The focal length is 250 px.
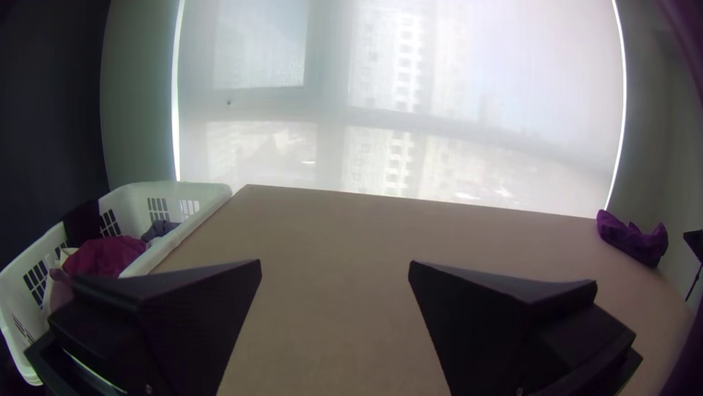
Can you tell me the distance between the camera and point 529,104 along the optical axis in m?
0.611

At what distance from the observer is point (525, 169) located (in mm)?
693

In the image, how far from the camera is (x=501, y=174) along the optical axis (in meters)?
0.718

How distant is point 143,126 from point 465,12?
124.3 centimetres

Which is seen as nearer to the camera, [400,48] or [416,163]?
[400,48]

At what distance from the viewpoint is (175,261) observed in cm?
28.8

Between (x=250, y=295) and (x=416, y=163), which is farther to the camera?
(x=416, y=163)

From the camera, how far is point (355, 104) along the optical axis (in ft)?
2.309

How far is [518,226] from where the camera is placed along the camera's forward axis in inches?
17.45

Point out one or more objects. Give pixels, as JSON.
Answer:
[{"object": "black cloth", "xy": [82, 221]}]

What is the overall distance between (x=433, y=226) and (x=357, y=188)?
394 mm

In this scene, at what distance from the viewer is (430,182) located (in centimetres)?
76.5

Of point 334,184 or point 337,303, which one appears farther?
point 334,184

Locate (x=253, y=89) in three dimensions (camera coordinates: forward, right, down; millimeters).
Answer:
(701, -251, -354)

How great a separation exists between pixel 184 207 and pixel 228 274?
0.574 metres

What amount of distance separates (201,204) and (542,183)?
1094 millimetres

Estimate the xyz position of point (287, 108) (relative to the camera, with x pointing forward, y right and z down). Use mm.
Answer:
(720, -140, -285)

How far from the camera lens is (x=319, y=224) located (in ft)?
1.364
